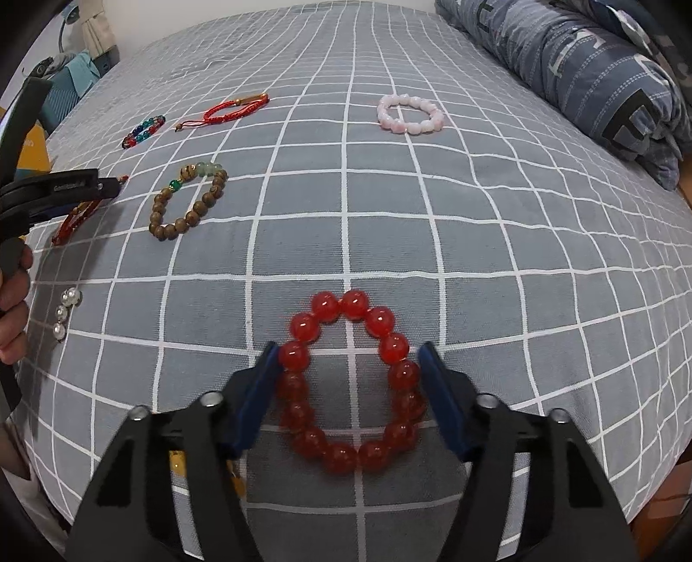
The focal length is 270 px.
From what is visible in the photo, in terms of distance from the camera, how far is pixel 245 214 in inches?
5.56

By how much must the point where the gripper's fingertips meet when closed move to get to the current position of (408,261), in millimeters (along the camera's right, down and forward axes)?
(27, -47, 3)

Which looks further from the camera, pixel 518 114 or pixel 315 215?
pixel 518 114

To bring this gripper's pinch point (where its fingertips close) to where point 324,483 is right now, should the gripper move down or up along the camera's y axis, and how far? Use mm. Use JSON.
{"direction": "down", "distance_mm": 45}

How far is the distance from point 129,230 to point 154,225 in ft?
0.104

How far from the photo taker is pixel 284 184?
0.502ft

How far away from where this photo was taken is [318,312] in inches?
4.61

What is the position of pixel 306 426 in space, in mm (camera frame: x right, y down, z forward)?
(-19, 59, 96)

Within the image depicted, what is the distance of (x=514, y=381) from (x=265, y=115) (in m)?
0.273

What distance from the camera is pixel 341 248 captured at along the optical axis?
13.4cm

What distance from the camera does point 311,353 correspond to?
0.113 m

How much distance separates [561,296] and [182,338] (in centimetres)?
21.2

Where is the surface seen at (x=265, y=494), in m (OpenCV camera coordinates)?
(-0.036, 0.088, 0.079)

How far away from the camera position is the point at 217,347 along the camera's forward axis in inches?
4.28

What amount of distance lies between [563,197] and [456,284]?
14.9 cm

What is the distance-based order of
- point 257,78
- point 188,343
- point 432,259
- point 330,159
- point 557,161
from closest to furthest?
1. point 188,343
2. point 432,259
3. point 330,159
4. point 557,161
5. point 257,78

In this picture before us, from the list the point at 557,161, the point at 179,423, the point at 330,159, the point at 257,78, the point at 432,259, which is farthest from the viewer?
the point at 257,78

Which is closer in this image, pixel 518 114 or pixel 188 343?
pixel 188 343

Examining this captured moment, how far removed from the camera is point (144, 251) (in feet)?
0.417

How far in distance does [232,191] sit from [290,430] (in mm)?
140

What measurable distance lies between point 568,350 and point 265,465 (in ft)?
0.547

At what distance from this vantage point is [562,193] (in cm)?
16.7

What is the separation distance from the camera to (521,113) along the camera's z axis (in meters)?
0.246

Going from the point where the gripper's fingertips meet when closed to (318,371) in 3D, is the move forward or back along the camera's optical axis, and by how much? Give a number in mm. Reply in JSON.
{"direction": "back", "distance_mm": 20}

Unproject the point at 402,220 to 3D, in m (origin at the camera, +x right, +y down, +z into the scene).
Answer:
(0.027, -0.034, 0.143)

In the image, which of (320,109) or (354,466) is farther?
(320,109)

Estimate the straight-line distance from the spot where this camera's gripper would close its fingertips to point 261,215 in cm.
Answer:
9.2
